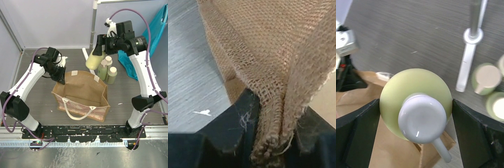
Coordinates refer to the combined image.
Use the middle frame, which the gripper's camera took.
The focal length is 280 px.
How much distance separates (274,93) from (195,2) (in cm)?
21.0

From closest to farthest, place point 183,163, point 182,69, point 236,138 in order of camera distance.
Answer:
point 183,163 → point 236,138 → point 182,69

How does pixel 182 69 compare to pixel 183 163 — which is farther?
pixel 182 69

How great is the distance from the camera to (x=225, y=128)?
0.09 metres

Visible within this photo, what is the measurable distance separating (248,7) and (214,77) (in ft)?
0.60

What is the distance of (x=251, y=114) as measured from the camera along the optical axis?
96mm

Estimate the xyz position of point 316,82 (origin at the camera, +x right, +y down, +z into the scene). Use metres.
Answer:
(0.022, -0.001, 0.097)

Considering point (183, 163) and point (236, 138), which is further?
point (236, 138)

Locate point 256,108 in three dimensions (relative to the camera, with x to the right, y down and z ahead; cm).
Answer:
(0.2, 0.9, 10.2)

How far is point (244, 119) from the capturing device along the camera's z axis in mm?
91

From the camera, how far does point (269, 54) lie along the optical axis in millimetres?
133

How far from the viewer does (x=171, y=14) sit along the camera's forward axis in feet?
0.95

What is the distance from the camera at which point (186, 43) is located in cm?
31.3

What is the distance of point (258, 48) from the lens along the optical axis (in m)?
0.14

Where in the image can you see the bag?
[332, 17]

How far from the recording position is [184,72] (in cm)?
33.4

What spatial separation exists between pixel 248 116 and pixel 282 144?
0.63 inches
